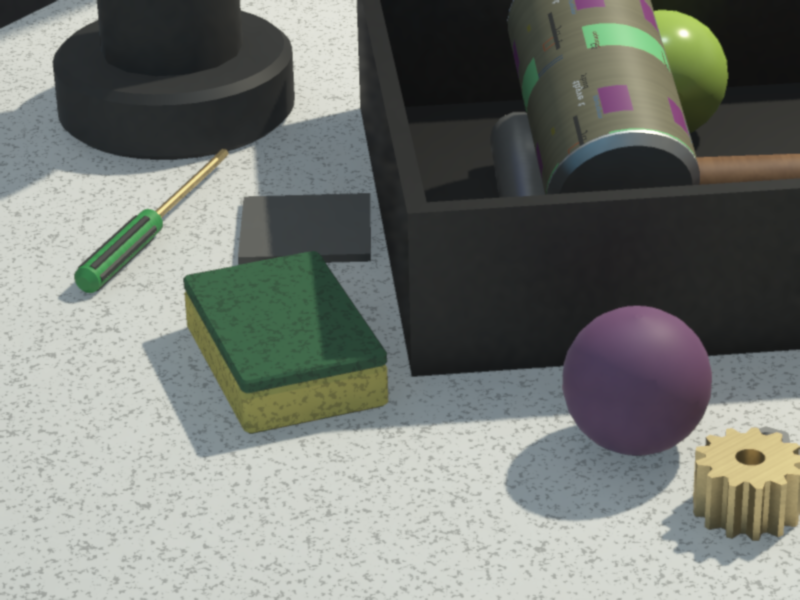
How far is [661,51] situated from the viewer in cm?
100.3

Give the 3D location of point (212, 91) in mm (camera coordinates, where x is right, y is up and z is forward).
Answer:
(-90, 100, 1093)

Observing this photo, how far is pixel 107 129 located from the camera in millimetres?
1102

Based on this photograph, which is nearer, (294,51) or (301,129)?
(301,129)

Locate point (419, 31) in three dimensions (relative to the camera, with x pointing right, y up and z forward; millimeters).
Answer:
(10, 132, 1127)

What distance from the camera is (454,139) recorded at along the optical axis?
1113 millimetres

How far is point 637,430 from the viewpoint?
2.776 ft

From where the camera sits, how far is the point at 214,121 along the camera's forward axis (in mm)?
1098

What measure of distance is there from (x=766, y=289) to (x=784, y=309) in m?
0.013

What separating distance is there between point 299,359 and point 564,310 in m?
0.110

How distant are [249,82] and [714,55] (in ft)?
0.731

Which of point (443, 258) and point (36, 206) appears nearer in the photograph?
point (443, 258)

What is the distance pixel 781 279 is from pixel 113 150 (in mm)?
352

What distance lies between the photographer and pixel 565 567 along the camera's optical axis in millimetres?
814

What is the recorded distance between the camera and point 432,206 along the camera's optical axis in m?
0.896

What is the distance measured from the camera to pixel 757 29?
1.144 metres

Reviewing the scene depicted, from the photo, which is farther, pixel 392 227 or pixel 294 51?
pixel 294 51
